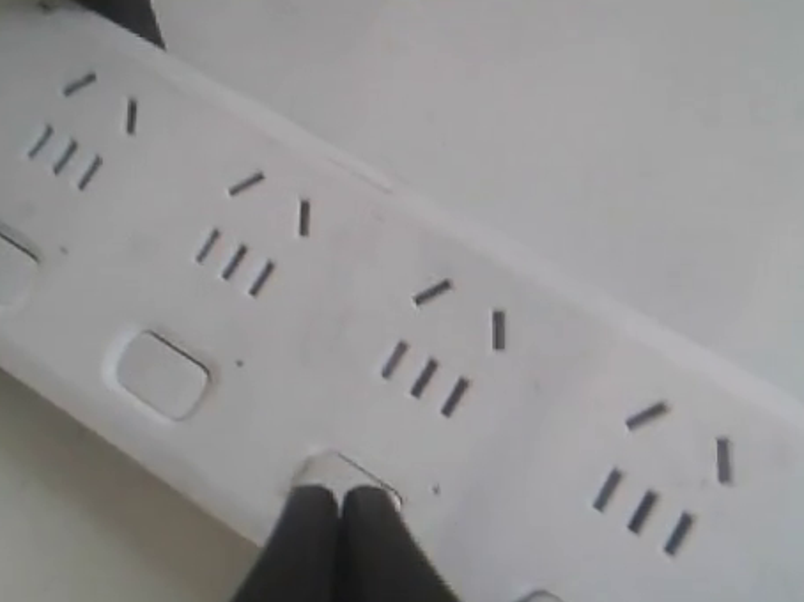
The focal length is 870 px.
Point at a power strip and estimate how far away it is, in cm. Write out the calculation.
Position in the image: (262, 317)
Endpoints: (226, 521), (407, 192)
Size in pixels = sqrt((407 - 226)**2 + (521 - 192)**2) = 376 px
Real size ~ 6.5 cm
Distance from the camera = focal length * real size / size in pixels = 870 * 6.5 / 376 = 15.0 cm
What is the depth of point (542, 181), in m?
0.20
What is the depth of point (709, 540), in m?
0.13
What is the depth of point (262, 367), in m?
0.15
